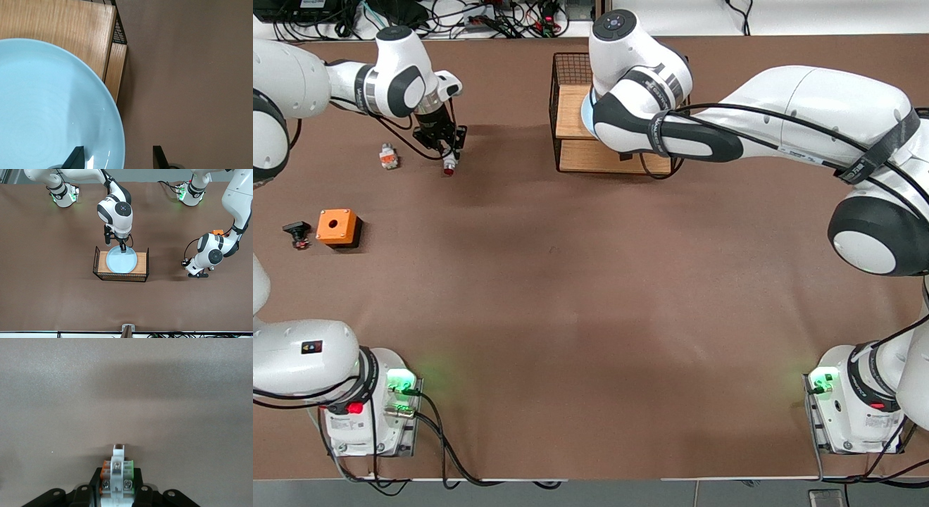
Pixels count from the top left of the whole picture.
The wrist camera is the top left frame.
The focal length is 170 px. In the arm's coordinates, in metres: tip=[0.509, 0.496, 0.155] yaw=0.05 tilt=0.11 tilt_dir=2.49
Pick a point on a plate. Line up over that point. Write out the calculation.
Plate: pixel (42, 117)
Spot straight below the gripper: (118, 152)
Offset right in the picture ≈ -0.070 m
Offset up in the picture ≈ 0.037 m
Picture right, in the arm's axes = (cos(yaw), sin(yaw)) = (cos(0.05), sin(0.05)) = (0.999, 0.050)
Picture up, in the arm's axes = (-sin(yaw), cos(yaw)) = (-0.050, 0.999)
Move = offset right × picture right + offset up × picture up = -0.070 × (0.999, 0.050) + 0.037 × (-0.050, 0.999) = (-0.072, 0.033) m
Goal = tip + move = (0.509, 0.496) + (-0.072, 0.033) = (0.437, 0.529) m
Distance to move = √((-0.072)² + 0.033²) = 0.079 m
Already lined up (within 0.02 m)? 0.079 ≥ 0.02, so no
